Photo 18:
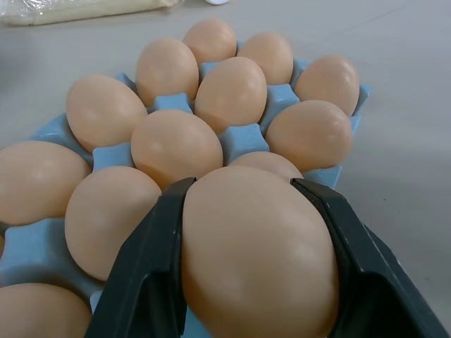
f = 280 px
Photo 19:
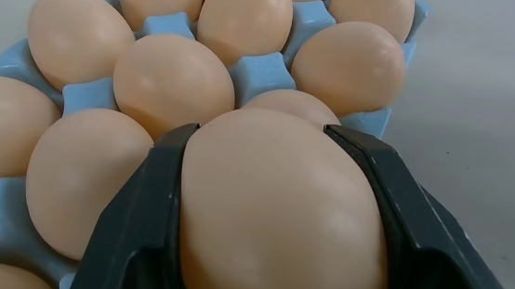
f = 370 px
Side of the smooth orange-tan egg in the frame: right.
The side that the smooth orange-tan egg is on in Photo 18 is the right.
